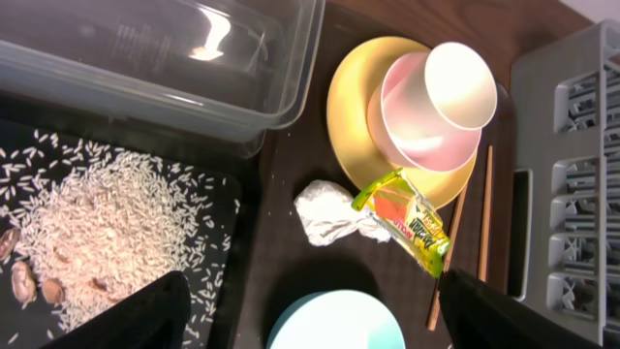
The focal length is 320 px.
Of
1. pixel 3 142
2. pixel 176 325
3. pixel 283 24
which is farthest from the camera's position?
pixel 283 24

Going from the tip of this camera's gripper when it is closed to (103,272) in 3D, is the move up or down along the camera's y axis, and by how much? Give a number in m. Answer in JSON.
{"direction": "down", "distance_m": 0.037}

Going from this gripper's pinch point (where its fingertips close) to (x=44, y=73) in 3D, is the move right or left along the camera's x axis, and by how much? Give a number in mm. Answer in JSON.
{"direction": "left", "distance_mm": 137}

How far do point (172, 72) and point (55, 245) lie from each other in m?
0.16

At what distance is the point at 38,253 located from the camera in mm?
216

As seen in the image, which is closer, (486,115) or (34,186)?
(34,186)

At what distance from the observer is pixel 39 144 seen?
0.23 meters

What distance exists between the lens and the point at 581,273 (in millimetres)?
293

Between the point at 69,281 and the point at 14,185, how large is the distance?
77 millimetres

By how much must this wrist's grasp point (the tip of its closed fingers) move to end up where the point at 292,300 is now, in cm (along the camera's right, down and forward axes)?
(-1.7, 7.5, 17.9)

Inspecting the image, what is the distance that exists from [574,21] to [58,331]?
29.11 inches

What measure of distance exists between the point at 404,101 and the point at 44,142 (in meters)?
0.28

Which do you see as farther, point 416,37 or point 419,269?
point 416,37

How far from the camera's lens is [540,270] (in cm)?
32.4

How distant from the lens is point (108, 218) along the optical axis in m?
0.23

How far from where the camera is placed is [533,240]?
1.108 ft

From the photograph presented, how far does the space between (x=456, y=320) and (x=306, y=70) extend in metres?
0.16

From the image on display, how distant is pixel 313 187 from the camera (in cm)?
27.0

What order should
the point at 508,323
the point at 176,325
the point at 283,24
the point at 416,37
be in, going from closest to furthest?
the point at 508,323 < the point at 176,325 < the point at 283,24 < the point at 416,37

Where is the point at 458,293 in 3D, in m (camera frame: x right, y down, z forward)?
(0.040, 0.032, 0.086)

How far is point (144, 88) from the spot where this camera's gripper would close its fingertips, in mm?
139

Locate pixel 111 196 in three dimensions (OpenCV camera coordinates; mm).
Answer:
(-152, 16, 236)

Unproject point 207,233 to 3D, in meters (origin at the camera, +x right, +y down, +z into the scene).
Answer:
(-0.086, 0.048, 0.259)

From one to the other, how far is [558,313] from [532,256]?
2.27 inches

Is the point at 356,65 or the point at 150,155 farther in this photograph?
the point at 356,65

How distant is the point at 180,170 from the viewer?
0.26 m

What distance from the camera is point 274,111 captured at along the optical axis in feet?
0.66
